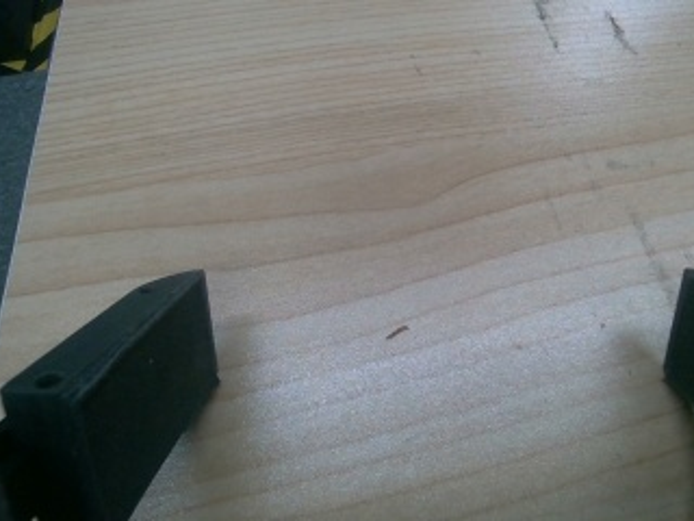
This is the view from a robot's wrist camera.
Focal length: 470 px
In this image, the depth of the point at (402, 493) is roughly 8.7 centimetres.
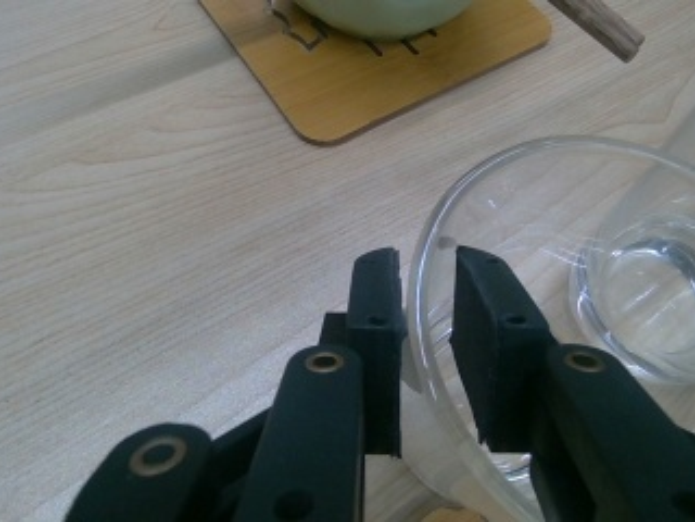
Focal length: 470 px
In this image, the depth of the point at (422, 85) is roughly 20.1 centimetres.
